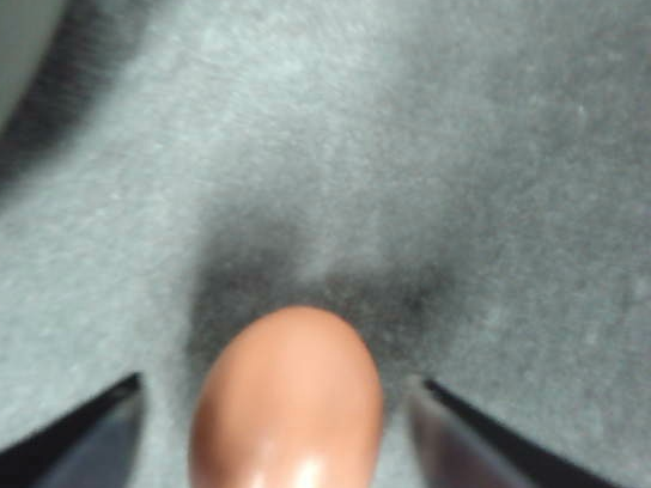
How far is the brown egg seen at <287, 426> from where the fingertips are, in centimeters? 2.4
